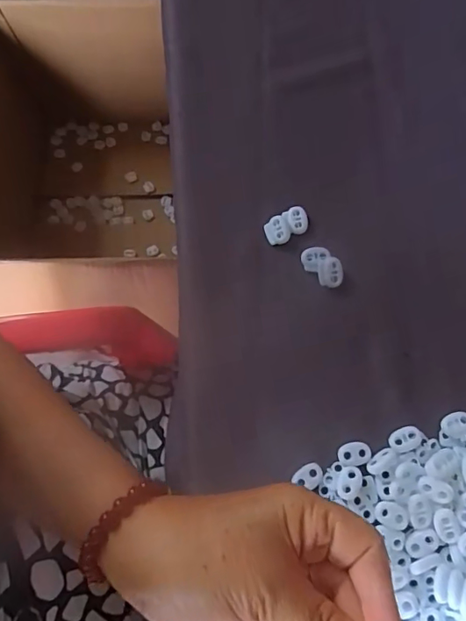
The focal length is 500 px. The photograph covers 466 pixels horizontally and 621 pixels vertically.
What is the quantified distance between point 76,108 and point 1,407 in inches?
34.57

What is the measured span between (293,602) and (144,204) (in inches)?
33.36

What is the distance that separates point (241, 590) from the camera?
0.705ft

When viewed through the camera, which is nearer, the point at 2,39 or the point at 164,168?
the point at 2,39

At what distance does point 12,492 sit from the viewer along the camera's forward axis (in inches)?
10.83

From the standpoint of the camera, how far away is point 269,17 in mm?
432

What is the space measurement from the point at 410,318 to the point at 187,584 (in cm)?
27.6

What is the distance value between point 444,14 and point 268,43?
164 millimetres

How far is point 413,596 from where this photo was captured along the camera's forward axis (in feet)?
1.035

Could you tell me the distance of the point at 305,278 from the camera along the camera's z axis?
0.388 m

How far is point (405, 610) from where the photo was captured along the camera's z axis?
0.308 m

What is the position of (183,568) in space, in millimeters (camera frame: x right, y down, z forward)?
(-21, 113, 222)

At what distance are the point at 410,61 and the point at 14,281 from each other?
1.686ft

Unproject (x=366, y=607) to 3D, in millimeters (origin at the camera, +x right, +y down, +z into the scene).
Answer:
(61, 134, 224)

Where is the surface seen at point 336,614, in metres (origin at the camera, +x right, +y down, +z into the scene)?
(0.048, 0.138, 0.226)

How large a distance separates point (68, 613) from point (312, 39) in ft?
1.540

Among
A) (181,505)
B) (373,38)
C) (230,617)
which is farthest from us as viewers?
(373,38)

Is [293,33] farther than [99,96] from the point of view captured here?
No

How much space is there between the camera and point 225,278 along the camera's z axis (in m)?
0.396

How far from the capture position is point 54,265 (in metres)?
0.638

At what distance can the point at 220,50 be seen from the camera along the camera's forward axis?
1.405 ft

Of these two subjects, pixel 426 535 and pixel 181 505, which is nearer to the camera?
pixel 181 505

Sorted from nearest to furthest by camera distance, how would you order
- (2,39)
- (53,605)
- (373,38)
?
1. (53,605)
2. (373,38)
3. (2,39)
